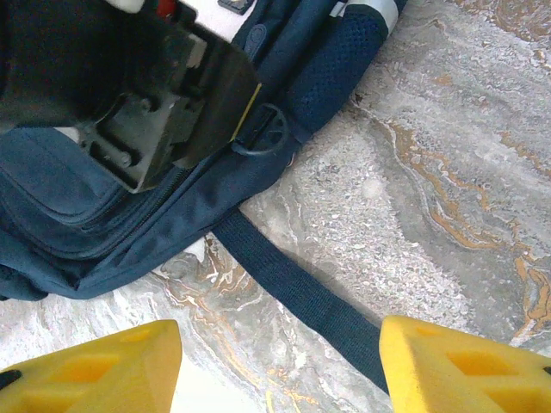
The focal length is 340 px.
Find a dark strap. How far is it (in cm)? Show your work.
Pixel: (330, 316)
Edge pixels: (296, 316), (322, 286)
Apparent size = sqrt((322 - 296)^2 + (316 - 286)^2) = 40 px
Actual size ≈ 2.3 cm
Depth = focal length * actual size / apparent size = 340 * 2.3 / 40 = 19.5 cm
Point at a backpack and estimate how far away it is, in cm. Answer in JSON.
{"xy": [79, 238], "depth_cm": 23.6}
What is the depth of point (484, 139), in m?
0.177
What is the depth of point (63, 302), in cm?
28.6
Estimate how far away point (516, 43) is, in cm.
18.2
